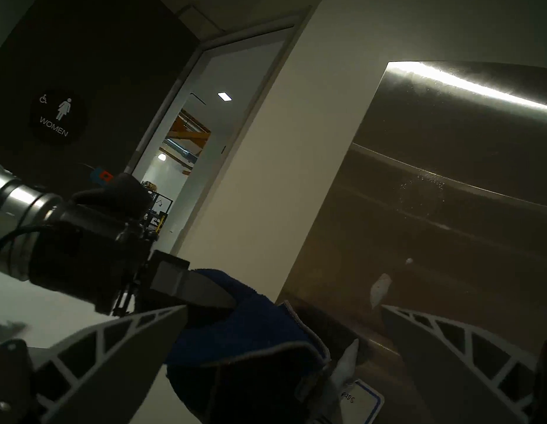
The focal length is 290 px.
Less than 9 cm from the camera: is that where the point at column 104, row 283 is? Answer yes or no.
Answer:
no
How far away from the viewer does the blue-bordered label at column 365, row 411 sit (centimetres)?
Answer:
roughly 24.2 cm
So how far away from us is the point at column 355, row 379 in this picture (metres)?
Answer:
roughly 0.260 m
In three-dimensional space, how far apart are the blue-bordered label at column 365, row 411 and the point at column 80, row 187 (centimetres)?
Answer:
roughly 175.8 cm
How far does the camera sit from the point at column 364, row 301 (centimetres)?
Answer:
roughly 28.8 cm
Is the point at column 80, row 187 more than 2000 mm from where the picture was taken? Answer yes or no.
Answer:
no
